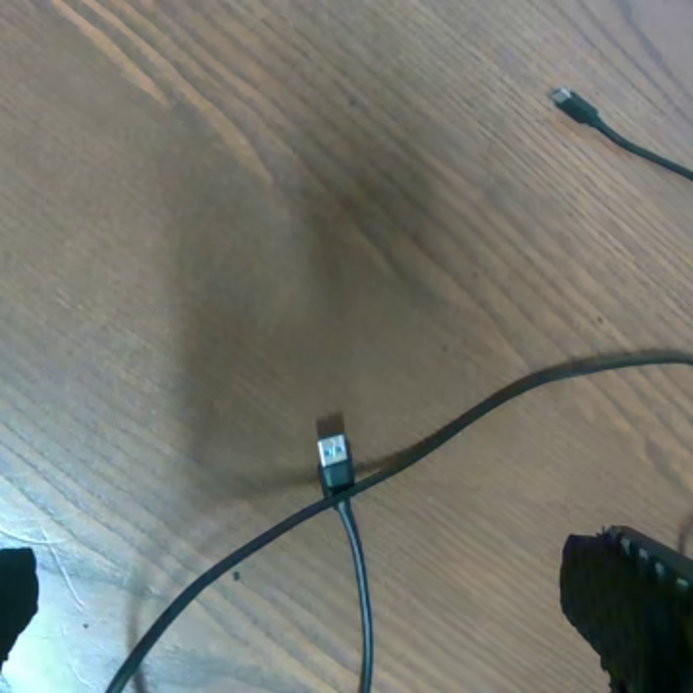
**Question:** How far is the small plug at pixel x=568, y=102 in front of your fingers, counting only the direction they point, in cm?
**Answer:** 30.7 cm

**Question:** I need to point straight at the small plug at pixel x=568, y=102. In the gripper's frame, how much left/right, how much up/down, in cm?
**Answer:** right 15.4 cm, up 4.1 cm

